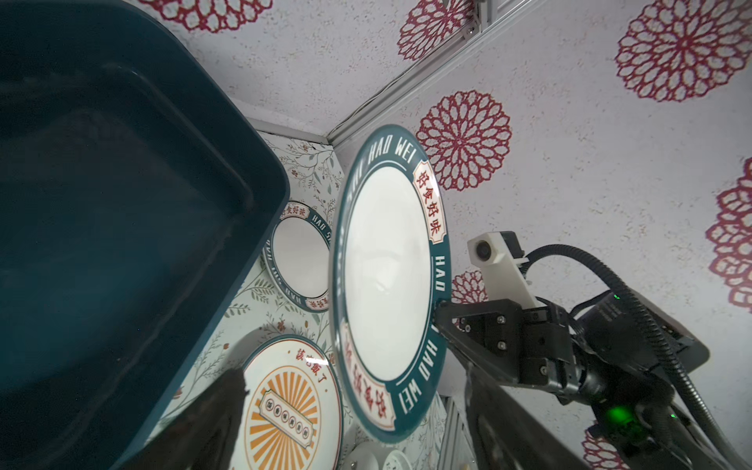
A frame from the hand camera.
| the teal-lettered plate @ (390, 250) sideways correction | right: 3 centimeters |
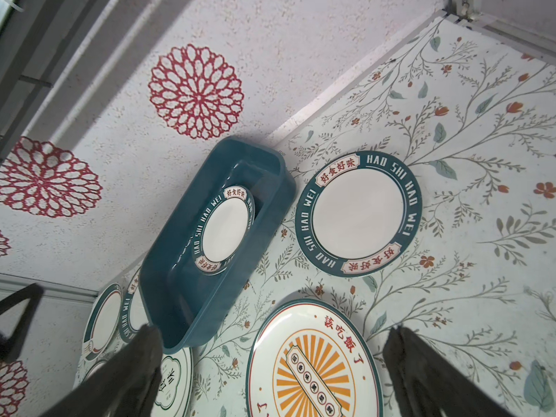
| the matching lettered plate @ (313, 380) sideways correction | right: 4 centimeters |
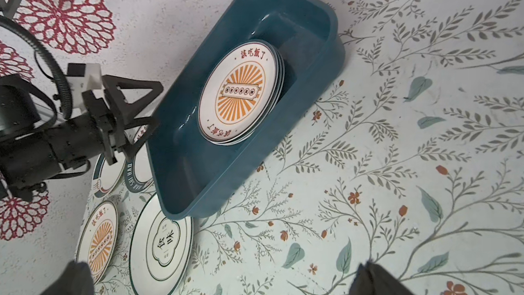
| the dark teal plastic bin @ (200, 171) sideways correction | left: 5 centimeters |
